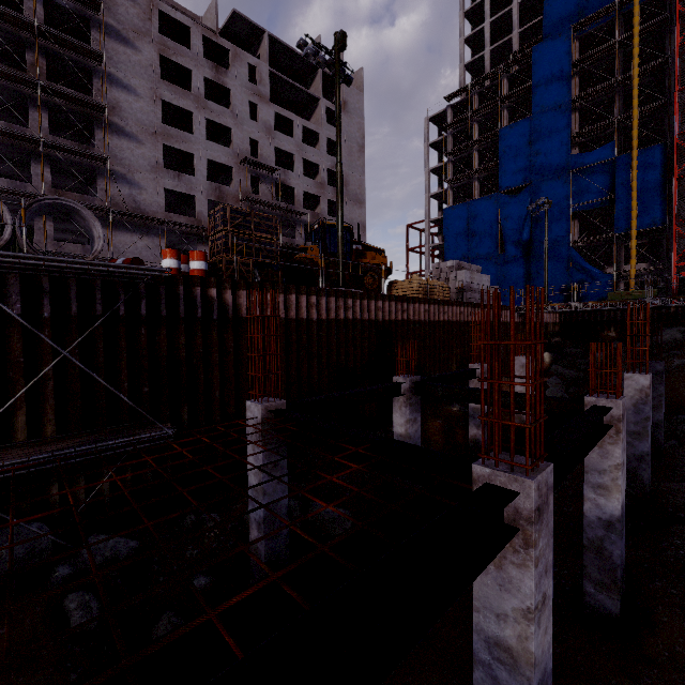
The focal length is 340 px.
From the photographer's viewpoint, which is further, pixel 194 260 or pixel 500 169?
pixel 500 169

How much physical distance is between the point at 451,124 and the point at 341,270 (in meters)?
47.5

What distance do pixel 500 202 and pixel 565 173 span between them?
7.36m

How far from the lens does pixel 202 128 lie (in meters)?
33.9

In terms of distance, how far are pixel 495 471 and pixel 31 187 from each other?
35287 millimetres

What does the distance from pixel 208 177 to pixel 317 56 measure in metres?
28.2

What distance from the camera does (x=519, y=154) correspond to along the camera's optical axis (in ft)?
140

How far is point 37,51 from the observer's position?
24.2 meters

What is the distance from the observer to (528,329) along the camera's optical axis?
10.8 feet

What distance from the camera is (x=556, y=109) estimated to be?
39.7m

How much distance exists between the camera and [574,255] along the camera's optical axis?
38.8 metres

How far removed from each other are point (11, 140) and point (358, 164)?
123 feet

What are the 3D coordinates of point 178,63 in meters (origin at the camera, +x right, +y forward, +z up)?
(-15.51, 32.34, 26.33)

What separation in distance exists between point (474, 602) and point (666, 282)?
142ft

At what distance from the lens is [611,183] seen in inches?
1447

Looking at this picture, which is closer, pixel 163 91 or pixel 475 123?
pixel 163 91

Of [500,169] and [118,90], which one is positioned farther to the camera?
[500,169]

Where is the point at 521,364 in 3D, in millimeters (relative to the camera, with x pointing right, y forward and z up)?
(9087, 17359, -1112)

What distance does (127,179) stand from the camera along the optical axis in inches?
1164

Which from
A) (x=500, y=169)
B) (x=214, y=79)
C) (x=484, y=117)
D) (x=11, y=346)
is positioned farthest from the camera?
(x=484, y=117)

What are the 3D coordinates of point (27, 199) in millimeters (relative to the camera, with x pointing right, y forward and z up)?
(-23195, 25203, 10514)

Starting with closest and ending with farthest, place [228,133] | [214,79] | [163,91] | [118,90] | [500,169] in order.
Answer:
[118,90] → [163,91] → [214,79] → [228,133] → [500,169]

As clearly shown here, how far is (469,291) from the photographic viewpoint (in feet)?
78.0
